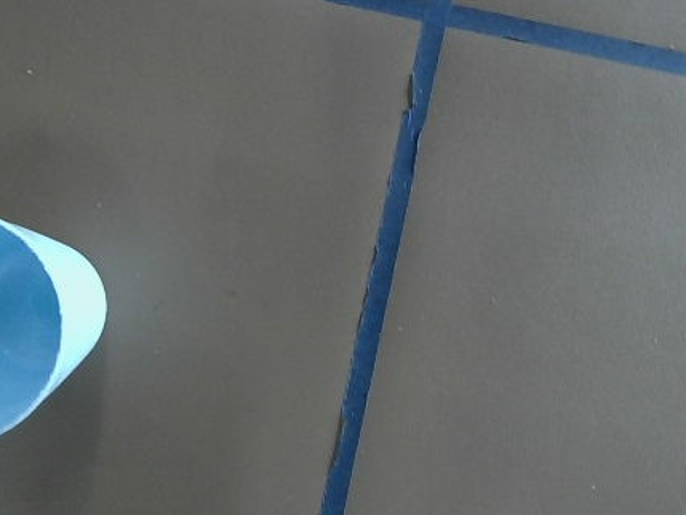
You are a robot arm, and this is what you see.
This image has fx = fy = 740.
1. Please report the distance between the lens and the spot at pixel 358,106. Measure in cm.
Looks like 32.1 centimetres.
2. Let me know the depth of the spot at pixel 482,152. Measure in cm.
Maybe 32.4 centimetres.
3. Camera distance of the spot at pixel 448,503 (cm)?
It's about 32.9 centimetres away.
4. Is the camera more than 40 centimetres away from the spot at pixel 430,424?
No.
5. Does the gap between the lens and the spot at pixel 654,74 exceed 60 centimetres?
No.
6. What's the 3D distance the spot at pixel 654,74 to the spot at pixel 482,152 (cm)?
Roughly 8.4 centimetres.
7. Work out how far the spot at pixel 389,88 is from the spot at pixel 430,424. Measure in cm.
Straight line: 14.8 centimetres.
